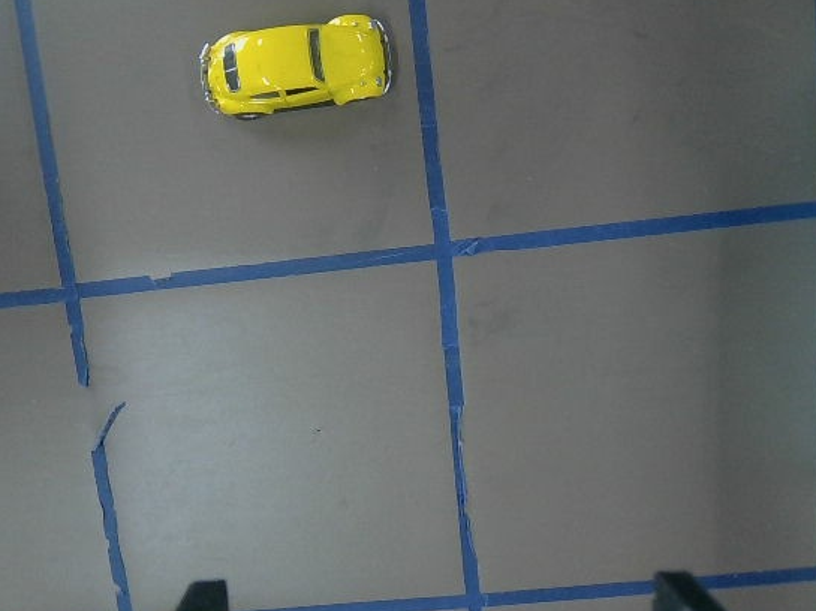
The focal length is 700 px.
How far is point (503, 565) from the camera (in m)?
0.475
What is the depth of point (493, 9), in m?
0.418
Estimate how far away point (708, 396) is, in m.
0.449
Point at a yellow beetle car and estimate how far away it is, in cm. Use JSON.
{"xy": [267, 71], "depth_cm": 39.6}
